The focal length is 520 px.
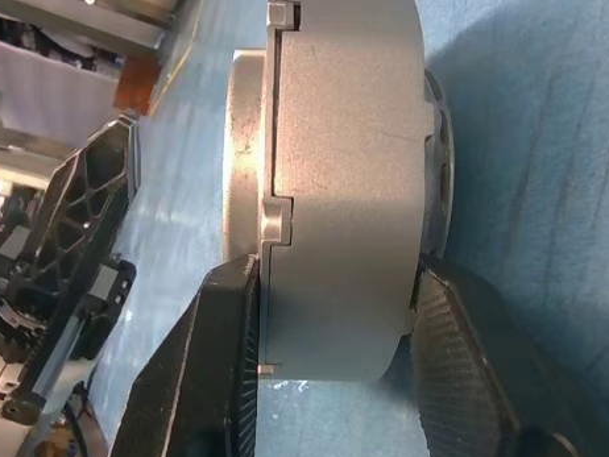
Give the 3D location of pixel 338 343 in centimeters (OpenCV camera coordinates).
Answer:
(0.6, 2.0, 9.3)

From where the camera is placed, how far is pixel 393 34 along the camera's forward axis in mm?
91

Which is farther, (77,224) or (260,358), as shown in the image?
(77,224)

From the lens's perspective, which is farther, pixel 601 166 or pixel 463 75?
pixel 463 75

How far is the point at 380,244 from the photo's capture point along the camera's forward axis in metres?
0.09

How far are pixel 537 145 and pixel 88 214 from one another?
0.14 metres

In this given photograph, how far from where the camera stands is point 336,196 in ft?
0.27

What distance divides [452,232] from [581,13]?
50mm

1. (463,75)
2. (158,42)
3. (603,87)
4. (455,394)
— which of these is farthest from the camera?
(158,42)

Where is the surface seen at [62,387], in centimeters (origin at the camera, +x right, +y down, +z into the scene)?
(-10.4, 6.9, 21.9)

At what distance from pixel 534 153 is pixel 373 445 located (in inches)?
3.13

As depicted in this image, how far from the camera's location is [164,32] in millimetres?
906

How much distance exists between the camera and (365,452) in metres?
0.14

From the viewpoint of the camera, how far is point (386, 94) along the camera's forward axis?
3.39 inches

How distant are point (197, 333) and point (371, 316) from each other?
1.25 inches

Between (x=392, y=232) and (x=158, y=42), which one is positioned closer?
(x=392, y=232)

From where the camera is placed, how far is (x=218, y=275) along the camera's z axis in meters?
0.09

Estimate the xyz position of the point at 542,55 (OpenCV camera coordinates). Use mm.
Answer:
(49, -36, 109)

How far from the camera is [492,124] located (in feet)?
0.39

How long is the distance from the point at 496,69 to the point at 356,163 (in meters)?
0.06

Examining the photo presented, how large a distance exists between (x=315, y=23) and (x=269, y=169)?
2.9 centimetres

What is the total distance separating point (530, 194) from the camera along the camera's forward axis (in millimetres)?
104

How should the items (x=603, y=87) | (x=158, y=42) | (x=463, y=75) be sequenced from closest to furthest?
(x=603, y=87) < (x=463, y=75) < (x=158, y=42)
